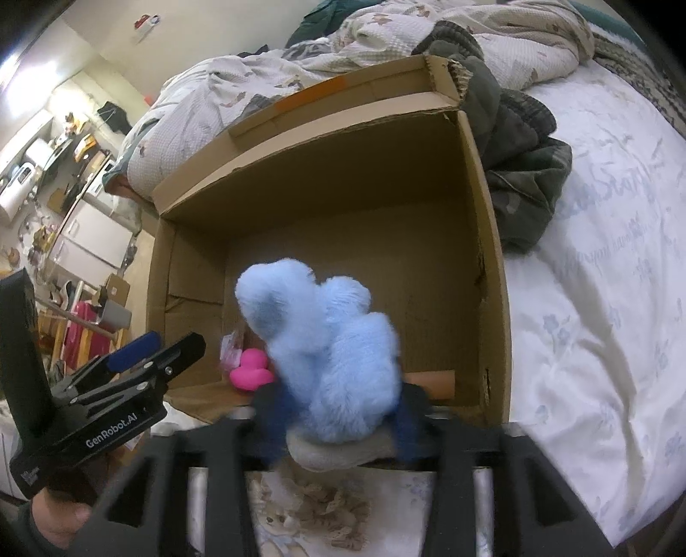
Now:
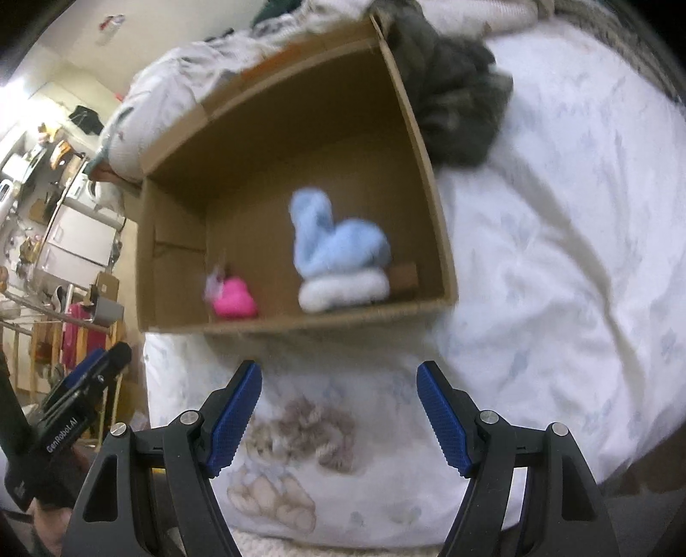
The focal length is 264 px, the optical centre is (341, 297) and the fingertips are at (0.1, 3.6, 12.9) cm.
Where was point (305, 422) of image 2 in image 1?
[321, 512]
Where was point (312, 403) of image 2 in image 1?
[330, 495]
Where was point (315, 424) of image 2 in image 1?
[330, 513]
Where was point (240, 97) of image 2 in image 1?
[277, 141]
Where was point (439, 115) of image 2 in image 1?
[500, 195]
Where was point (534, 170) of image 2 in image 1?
[584, 265]
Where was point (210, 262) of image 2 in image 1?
[227, 320]
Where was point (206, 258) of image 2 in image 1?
[223, 312]
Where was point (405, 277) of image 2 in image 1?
[442, 387]
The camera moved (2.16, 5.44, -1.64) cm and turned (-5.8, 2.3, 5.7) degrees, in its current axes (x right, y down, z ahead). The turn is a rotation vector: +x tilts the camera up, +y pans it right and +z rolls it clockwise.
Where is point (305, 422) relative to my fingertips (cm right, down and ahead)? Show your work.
Same point in image 1: (321, 512)
Lens distortion: too large to triangulate
Depth ≈ 18.8 cm
Right of the camera ≈ -2.8 cm
Down from the camera ≈ 9.8 cm
From the fingertips = (right, down, depth) − fingertips = (-2.8, 9.8, 18.8) − (0.1, 3.6, 12.9) = (-2.9, 6.2, 5.9) cm
Would closing now pinch that exact spot? no
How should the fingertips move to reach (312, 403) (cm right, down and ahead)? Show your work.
Same point in image 1: (330, 495)
Lens distortion: too large to triangulate
Depth ≈ 19.6 cm
Right of the camera ≈ -2.2 cm
Down from the camera ≈ 8.4 cm
From the fingertips = (right, down, depth) − fingertips = (-2.2, 8.4, 19.6) − (0.1, 3.6, 12.9) = (-2.3, 4.8, 6.7) cm
Would closing now pinch that exact spot? no
